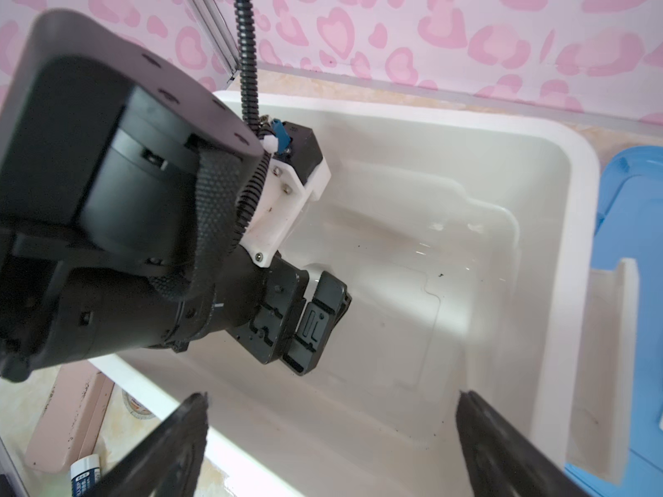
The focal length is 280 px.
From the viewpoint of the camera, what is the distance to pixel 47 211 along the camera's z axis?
83 mm

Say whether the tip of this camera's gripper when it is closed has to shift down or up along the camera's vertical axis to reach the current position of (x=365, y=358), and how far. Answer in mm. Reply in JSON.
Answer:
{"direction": "down", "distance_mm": 61}

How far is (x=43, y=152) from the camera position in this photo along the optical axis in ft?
0.243

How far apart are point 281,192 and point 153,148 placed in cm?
11.5

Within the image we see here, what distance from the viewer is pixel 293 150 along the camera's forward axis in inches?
7.13

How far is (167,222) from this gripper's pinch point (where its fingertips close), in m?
0.081

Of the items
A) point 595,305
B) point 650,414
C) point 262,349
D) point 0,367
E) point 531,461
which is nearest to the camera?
point 531,461

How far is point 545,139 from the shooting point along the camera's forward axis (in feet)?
0.540

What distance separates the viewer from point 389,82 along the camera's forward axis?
48.7 cm

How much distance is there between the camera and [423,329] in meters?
0.298

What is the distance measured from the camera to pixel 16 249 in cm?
7.9

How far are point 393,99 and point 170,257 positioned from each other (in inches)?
17.37

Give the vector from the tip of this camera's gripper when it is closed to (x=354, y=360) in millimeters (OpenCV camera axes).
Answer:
(26, 64, 210)

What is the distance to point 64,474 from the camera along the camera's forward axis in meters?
0.340

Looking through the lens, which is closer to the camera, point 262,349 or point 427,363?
point 262,349

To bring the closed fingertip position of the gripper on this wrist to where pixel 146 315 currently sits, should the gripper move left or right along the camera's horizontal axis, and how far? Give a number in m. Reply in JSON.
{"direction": "left", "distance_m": 0.083}

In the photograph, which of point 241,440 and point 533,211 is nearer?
point 241,440

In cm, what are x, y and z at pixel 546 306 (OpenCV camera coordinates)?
(10.3, 2.6, 13.4)

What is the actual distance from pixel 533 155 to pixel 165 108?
199 millimetres

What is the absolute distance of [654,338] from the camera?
0.245 m

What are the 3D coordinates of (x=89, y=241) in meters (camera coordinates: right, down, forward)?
(-0.081, -0.002, 0.093)

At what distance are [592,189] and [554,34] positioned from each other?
0.301 m

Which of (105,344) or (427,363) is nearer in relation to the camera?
(105,344)

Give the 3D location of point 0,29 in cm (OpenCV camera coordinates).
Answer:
(-45.1, -27.9, 37.8)

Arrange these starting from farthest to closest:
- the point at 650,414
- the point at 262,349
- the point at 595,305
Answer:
the point at 650,414 > the point at 262,349 > the point at 595,305

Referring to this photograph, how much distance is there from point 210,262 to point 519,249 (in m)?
0.209

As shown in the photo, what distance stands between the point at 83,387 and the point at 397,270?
416 millimetres
